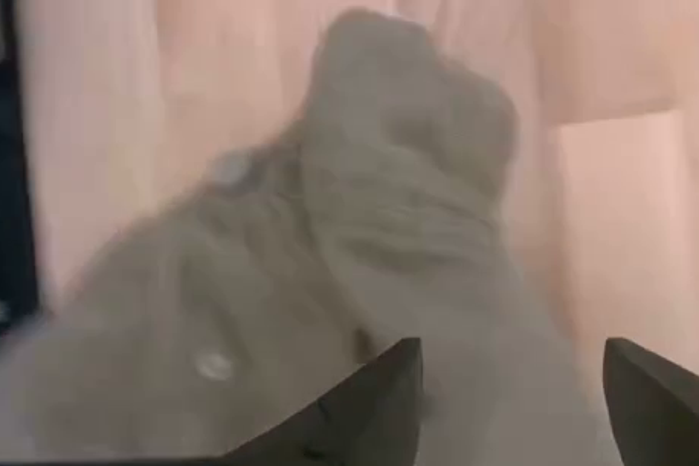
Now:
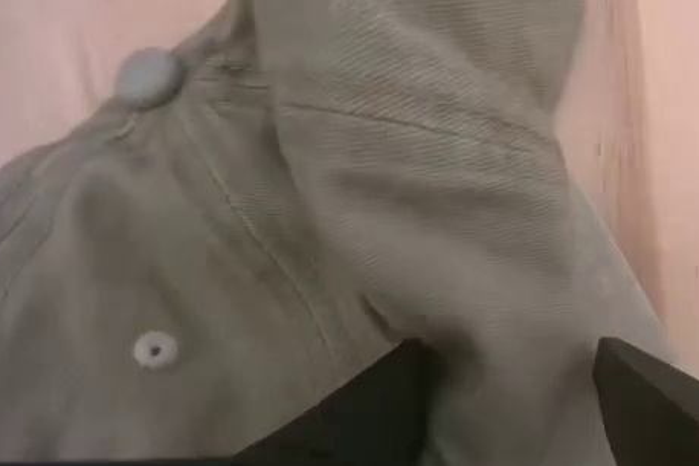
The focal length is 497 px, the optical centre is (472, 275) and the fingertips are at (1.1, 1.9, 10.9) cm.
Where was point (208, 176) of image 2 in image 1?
[267, 242]
